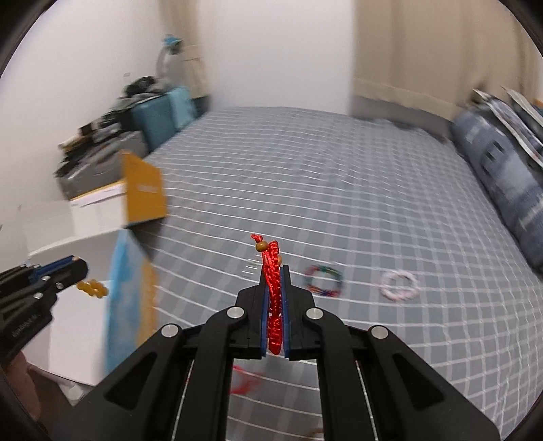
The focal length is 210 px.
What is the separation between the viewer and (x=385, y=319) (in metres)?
0.27

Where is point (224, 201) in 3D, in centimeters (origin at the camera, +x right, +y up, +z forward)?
(-13.6, 5.0, 52.3)

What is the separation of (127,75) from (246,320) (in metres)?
1.36

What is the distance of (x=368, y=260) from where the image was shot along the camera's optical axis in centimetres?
36.7

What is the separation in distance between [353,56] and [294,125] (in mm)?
498

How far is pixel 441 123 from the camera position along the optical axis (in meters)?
0.78

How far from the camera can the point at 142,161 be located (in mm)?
334

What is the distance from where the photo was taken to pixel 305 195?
0.54 m

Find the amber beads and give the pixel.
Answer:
(92, 288)

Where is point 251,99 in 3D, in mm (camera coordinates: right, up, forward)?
(-146, 703, 1056)

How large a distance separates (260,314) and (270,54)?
1.21 meters

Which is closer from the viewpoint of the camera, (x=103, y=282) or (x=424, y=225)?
(x=103, y=282)

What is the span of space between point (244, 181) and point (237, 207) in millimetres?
127

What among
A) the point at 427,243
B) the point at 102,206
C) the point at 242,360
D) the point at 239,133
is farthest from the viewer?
the point at 239,133

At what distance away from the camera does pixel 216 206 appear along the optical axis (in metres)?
0.51

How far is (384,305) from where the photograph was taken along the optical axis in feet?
0.95

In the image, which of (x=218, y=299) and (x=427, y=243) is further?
(x=427, y=243)

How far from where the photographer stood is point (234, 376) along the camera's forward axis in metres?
0.22

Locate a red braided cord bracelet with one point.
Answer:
(272, 298)
